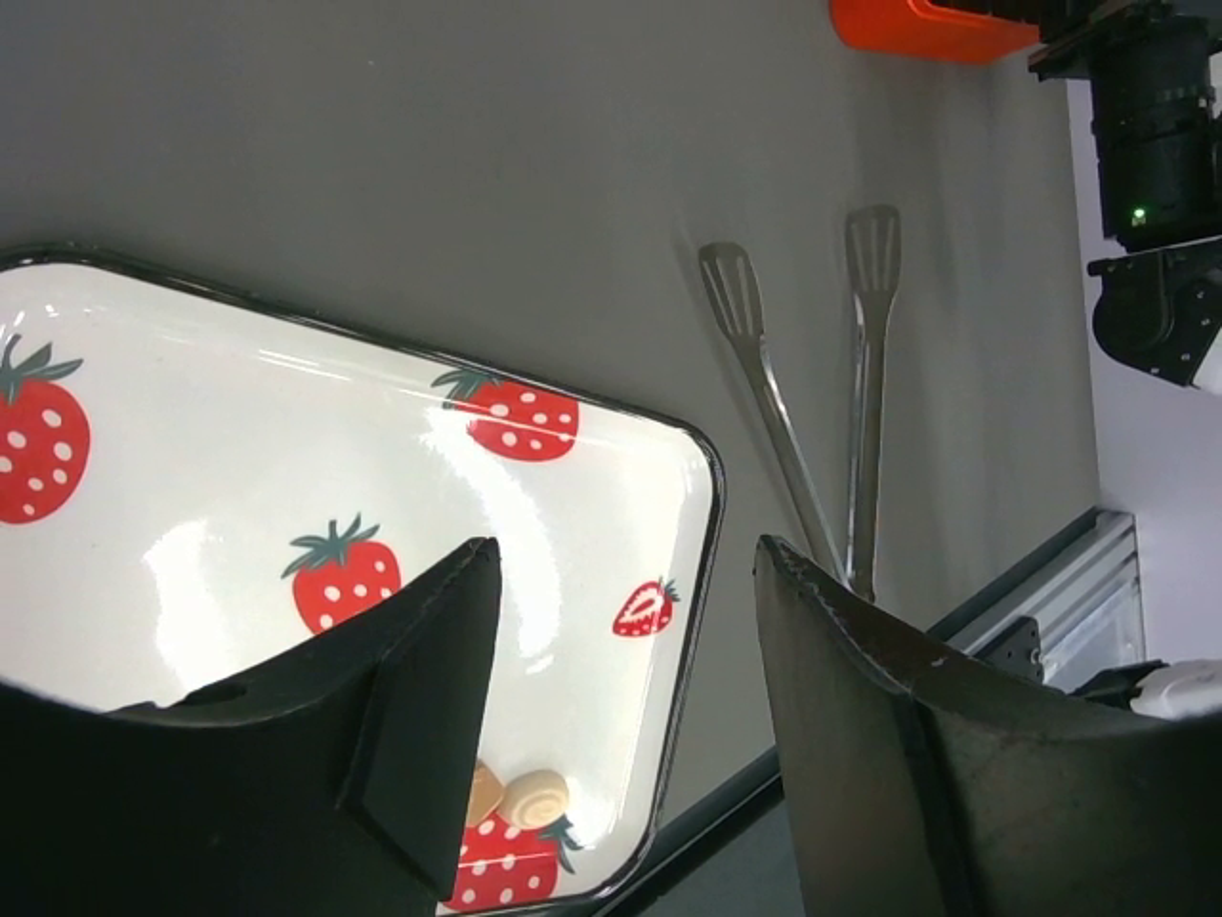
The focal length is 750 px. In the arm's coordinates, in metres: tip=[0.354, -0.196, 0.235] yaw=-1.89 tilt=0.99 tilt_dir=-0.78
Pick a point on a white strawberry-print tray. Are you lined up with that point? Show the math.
White strawberry-print tray: at (231, 469)
Where the gripper would land if lowered vertically: (356, 494)
Error right in the image ≈ -0.050 m
Error up in the image ≈ 0.013 m
Image right, in the arm's axes = (cos(yaw), sin(yaw)) = (cos(-1.89), sin(-1.89)) = (-0.314, -0.949)
Image up, in the arm's axes = (-sin(yaw), cos(yaw)) = (0.949, -0.314)
Move = error right × image right + error up × image up = -0.050 × (-0.314, -0.949) + 0.013 × (0.949, -0.314) = (0.028, 0.043) m
Goal = tip + move = (0.354, -0.196) + (0.028, 0.043) = (0.382, -0.153) m
Distance to move = √(0.028² + 0.043²) = 0.051 m
Lined up (within 0.02 m)? 0.051 ≥ 0.02, so no
